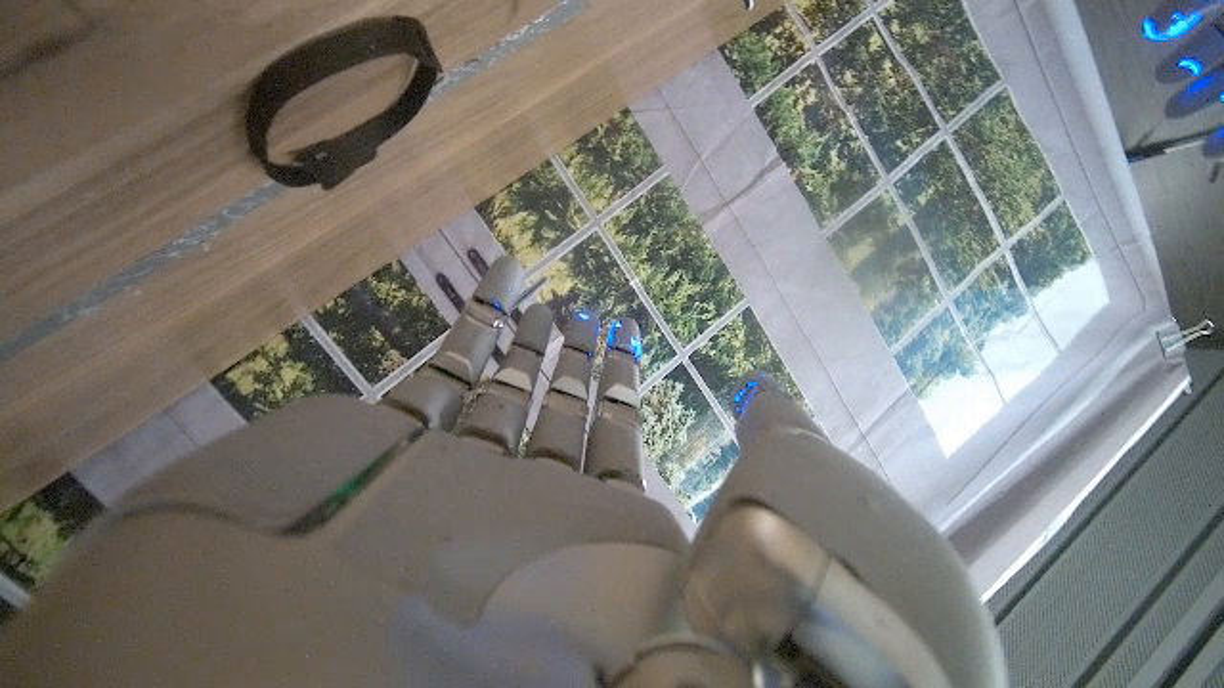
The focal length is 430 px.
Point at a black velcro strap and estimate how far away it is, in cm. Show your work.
Location: (345, 96)
Edge pixels: (257, 157), (427, 36)
Apparent size = sqrt((427 - 257)**2 + (157 - 36)**2) = 209 px
Actual size ~ 9.4 cm
Depth = focal length * actual size / apparent size = 430 * 9.4 / 209 = 19.3 cm
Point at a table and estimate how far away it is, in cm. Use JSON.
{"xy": [115, 192], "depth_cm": 17.1}
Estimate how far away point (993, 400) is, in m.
0.677
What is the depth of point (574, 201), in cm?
52.3
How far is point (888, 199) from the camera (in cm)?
61.8
